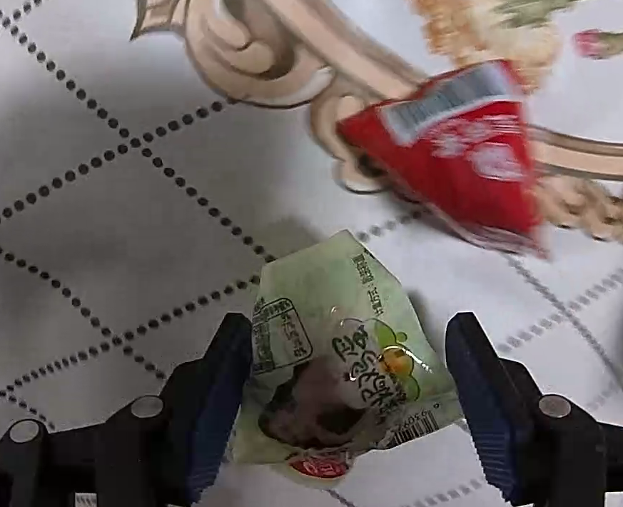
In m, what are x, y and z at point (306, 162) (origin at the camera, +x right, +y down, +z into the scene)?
(-0.001, -0.025, 0.118)

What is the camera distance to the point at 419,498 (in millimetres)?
147

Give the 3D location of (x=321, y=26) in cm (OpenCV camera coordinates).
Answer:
(0.2, -6.2, 11.0)

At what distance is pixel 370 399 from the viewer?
0.330ft

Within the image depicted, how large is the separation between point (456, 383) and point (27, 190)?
128 mm

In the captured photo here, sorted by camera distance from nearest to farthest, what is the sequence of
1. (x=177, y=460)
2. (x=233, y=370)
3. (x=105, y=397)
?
(x=177, y=460) < (x=233, y=370) < (x=105, y=397)

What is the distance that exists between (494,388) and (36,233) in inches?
5.00

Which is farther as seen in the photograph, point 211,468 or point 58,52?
point 58,52

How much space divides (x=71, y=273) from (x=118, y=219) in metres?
0.023

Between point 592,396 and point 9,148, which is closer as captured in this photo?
point 9,148

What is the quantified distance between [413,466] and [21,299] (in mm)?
143

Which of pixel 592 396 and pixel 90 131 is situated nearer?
pixel 90 131

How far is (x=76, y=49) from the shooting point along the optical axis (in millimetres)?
103

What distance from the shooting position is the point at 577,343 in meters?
0.141

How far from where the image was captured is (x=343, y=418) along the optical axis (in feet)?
0.333

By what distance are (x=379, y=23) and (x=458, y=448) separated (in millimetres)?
145

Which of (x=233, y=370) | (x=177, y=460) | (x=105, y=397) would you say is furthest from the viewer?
(x=105, y=397)

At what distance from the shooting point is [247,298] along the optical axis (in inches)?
4.93

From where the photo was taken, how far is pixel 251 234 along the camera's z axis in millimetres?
121

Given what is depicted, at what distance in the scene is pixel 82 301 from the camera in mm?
120

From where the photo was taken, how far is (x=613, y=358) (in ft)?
0.474

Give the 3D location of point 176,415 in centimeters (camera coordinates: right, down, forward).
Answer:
(-2.6, 3.1, 7.7)

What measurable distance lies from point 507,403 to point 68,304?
120mm
